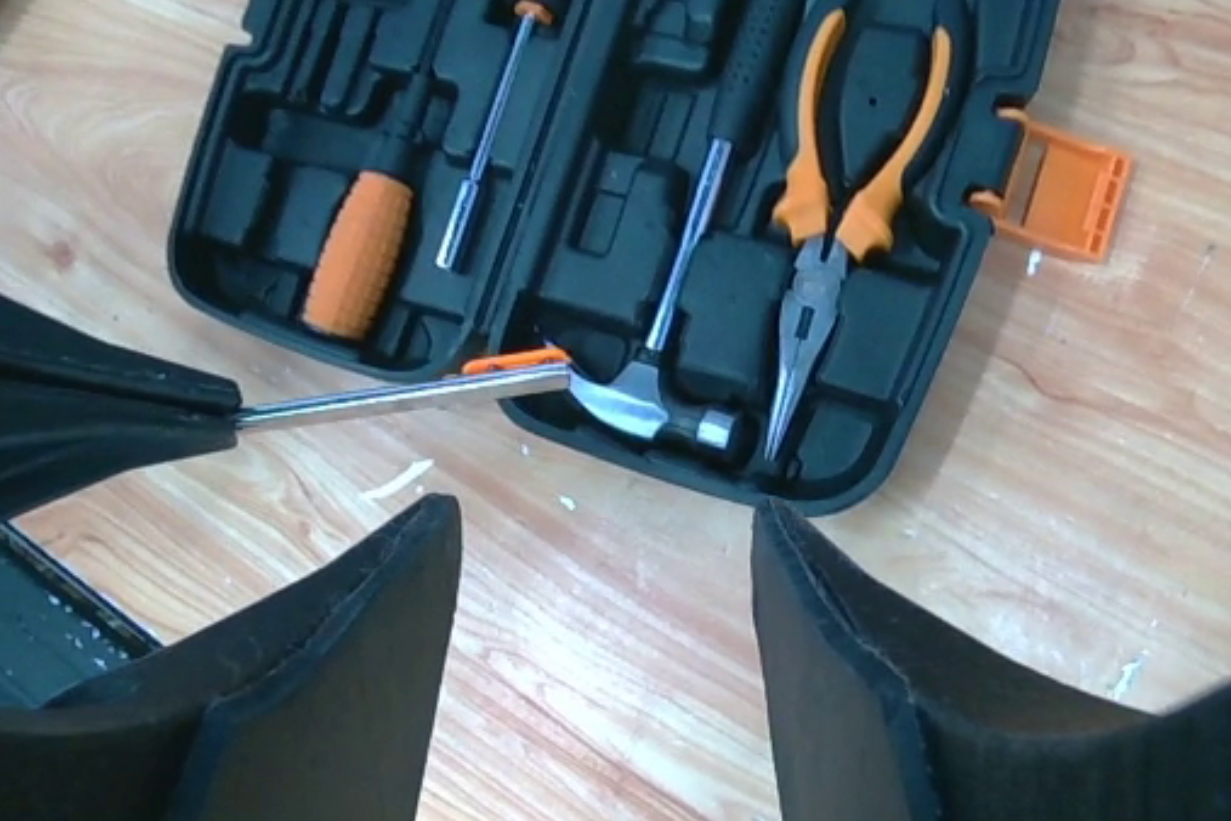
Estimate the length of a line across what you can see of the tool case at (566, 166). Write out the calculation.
Physical size ~ 34.5 cm
Edge pixels: (190, 166), (1122, 166)
Size in the image = 1122 - 190 = 932 px
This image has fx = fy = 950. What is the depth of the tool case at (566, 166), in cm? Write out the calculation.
Distance = focal length * physical size / size in the image = 950 * 34.5 / 932 = 35.2 cm
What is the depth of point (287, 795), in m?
0.079
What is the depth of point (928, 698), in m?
0.072
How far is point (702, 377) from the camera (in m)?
0.313
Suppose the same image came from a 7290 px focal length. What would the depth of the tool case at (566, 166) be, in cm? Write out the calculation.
Distance = focal length * physical size / size in the image = 7290 * 34.5 / 932 = 269.9 cm
